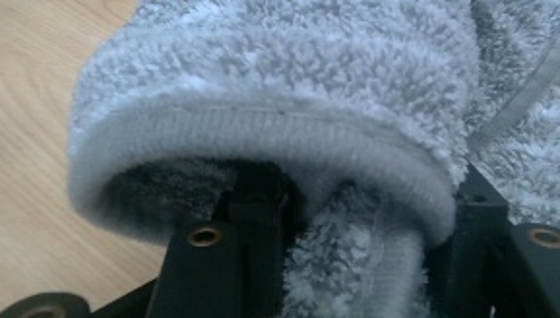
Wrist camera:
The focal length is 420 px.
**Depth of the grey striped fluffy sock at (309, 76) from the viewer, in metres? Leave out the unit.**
0.063

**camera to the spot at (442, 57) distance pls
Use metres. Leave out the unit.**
0.070

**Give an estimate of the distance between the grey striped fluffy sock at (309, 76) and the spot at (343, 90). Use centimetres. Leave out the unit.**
0.6

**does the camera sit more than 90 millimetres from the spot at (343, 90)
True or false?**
False.

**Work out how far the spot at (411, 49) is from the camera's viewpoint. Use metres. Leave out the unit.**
0.066

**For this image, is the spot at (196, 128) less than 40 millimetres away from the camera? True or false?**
False.

